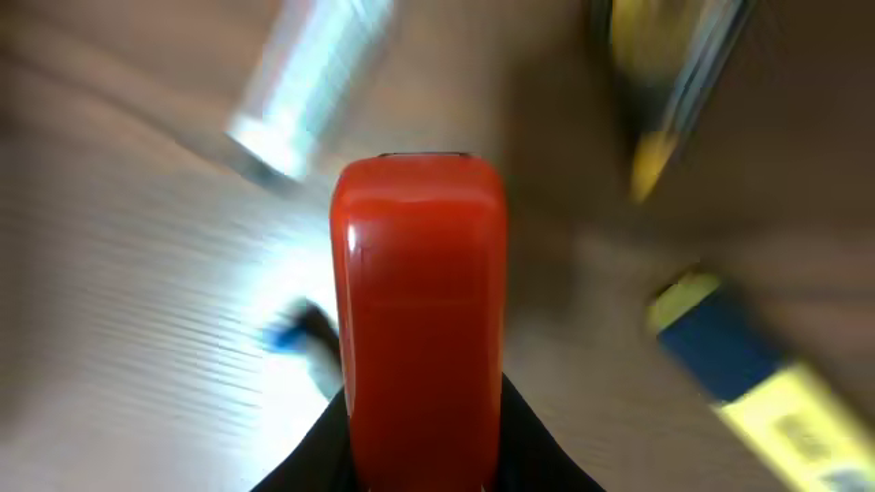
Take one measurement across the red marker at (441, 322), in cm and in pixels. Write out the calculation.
Real size ≈ 2.2 cm
Opposite edges: (339, 322), (502, 322)
Apparent size = 502 - 339 = 163 px
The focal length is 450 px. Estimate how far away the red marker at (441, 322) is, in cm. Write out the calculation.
Depth = focal length * real size / apparent size = 450 * 2.2 / 163 = 6.1 cm
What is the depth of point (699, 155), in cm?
12.9
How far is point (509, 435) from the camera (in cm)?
6.9
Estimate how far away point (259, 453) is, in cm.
17.2
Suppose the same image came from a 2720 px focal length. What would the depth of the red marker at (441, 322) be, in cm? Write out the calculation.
Depth = focal length * real size / apparent size = 2720 * 2.2 / 163 = 36.7 cm
